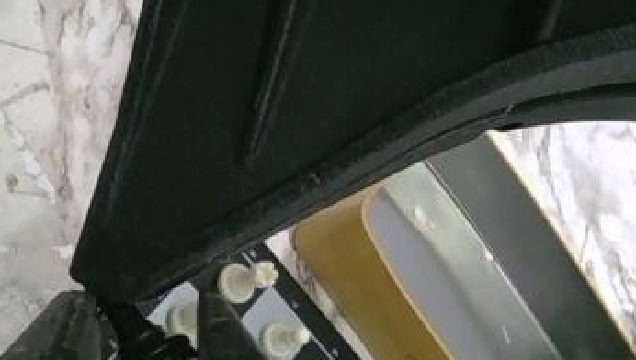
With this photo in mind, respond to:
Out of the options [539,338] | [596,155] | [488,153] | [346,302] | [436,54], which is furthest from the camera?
[596,155]

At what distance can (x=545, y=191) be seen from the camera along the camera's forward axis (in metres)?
0.561

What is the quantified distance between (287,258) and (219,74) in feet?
0.917

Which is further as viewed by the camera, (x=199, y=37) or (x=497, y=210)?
(x=497, y=210)

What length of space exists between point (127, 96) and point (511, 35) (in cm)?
6.3

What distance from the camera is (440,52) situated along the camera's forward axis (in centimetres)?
13.3

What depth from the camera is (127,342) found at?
0.453 ft

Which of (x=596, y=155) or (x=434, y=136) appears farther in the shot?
(x=596, y=155)

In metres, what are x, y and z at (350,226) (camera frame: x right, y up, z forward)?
(0.014, -0.022, 0.382)

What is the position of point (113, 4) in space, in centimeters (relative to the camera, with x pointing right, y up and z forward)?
(-10.1, 8.7, 38.7)

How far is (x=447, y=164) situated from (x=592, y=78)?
0.351m

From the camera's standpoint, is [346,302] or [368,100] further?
[346,302]

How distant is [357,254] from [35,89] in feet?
0.553

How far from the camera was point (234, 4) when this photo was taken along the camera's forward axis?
13.5 cm

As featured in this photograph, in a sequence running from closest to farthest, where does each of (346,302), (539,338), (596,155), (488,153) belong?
(346,302), (488,153), (539,338), (596,155)

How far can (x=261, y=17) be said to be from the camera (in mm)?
135

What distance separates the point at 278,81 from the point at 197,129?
0.052 ft

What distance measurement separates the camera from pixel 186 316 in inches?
13.07

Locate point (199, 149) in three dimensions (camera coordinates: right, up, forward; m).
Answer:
(-0.020, 0.005, 0.135)

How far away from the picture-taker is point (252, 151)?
5.25 inches

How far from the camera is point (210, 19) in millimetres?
135

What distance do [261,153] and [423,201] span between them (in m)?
0.353

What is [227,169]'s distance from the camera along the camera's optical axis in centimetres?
13.5
